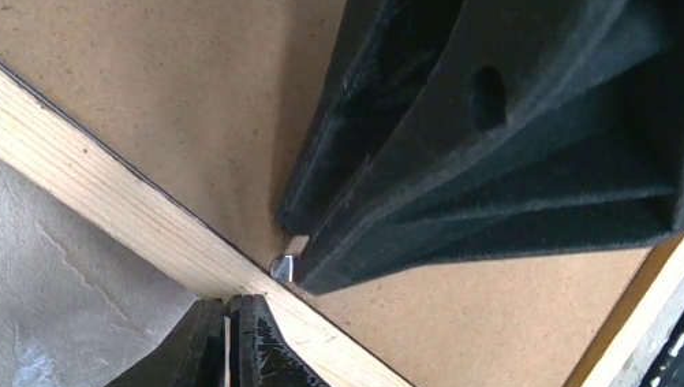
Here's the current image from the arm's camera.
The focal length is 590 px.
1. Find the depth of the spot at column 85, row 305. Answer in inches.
5.7 inches
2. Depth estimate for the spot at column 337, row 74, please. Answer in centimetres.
11.7 centimetres
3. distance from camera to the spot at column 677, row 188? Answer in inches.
4.1 inches
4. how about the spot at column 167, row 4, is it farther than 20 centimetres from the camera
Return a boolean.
false
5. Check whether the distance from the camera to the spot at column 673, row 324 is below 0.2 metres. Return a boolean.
false
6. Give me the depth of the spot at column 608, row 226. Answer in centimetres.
12.3 centimetres
